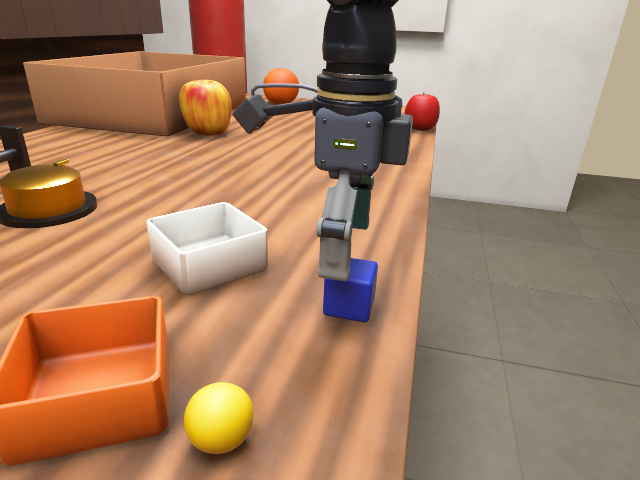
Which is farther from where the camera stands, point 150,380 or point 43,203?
point 43,203

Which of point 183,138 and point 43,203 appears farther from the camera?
point 183,138

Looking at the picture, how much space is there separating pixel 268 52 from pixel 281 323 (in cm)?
309.5

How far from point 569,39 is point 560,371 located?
2.066m

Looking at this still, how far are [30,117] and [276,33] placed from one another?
7.080 ft

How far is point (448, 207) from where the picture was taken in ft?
10.263

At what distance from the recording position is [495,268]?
93.29 inches

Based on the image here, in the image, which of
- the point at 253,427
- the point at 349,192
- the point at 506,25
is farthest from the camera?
the point at 506,25

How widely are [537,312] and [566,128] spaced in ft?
4.927

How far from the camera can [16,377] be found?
1.000 ft

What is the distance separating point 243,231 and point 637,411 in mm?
1638

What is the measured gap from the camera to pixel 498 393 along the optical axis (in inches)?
61.71

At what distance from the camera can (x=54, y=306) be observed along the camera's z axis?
1.405ft

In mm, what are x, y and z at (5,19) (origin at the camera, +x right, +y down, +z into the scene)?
(-785, -550, 1118)

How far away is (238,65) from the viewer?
1323 mm

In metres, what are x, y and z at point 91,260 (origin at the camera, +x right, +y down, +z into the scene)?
(-0.260, 0.023, 0.509)

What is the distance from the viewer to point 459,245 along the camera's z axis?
8.530 ft

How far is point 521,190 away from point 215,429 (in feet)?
10.674

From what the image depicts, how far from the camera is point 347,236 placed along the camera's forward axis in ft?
1.122

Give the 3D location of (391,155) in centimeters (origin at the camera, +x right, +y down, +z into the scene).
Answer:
(5.7, -6.8, 36.0)

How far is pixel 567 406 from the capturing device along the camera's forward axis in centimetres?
152.5

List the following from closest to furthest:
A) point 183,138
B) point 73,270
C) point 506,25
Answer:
point 73,270 → point 183,138 → point 506,25

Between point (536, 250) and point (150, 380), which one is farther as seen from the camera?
point (536, 250)
